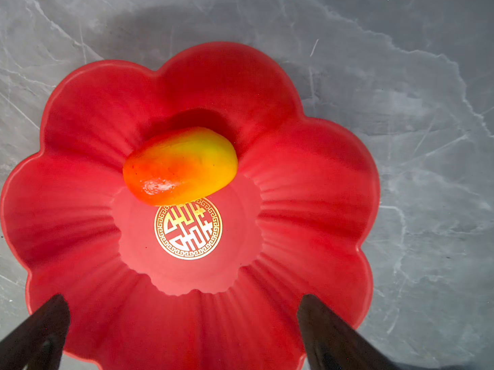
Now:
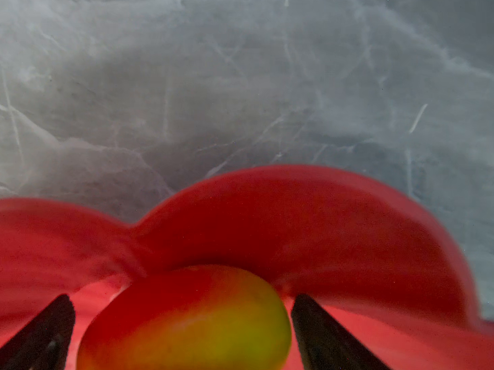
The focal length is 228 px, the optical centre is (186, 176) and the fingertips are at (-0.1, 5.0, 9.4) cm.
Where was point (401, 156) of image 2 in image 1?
[306, 70]
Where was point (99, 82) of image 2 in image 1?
[133, 28]
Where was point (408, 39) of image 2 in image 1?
[305, 0]
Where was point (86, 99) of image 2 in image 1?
[125, 38]
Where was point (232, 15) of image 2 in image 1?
out of view
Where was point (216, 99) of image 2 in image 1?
[199, 37]
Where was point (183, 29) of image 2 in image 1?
out of view
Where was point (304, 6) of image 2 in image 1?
out of view
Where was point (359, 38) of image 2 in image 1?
[278, 0]
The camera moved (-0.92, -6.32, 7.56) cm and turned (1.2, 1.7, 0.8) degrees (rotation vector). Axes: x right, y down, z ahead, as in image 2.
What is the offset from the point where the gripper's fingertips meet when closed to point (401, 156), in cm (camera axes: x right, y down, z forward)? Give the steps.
In image 1: (306, 70)
Lens distortion: small
Corrected for the turn = (306, 70) rotated by (-1.2, -1.7, -0.8) degrees = (295, 76)
Shift in x = 295 - 401 = -106 px
Pixels from centre = 295 - 186 = 109 px
Depth = (focal length × move right - pixels from centre × move ahead) / shift = (228 × (-0.92) - 109 × 7.56) / (-106) = (-209.76 - 824.04) / (-106) = -1033.8 / (-106) = 9.8 cm
Right of the camera = (x - centre x) × depth / focal length = (401 - 186) × 9.8 / 228 = 9.2 cm
Down from the camera = (y - centre y) × depth / focal length = (156 - 176) × 9.8 / 228 = -0.9 cm
From the fingertips = (right, down, depth) - fingertips = (9.2, -0.9, 9.8) - (-0.1, 5.0, 9.4) = (9.3, -5.9, 0.4) cm
Between the fingers? no
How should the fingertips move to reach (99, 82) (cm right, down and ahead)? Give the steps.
In image 1: (133, 28)
Lens distortion: small, but non-square pixels can throw off triangulation
Estimated depth ≈ 9.7 cm
Right of the camera ≈ -3.7 cm
Down from the camera ≈ -3.7 cm
From the fingertips = (right, down, depth) - fingertips = (-3.7, -3.7, 9.7) - (-0.1, 5.0, 9.4) = (-3.6, -8.7, 0.3) cm
Between the fingers? no
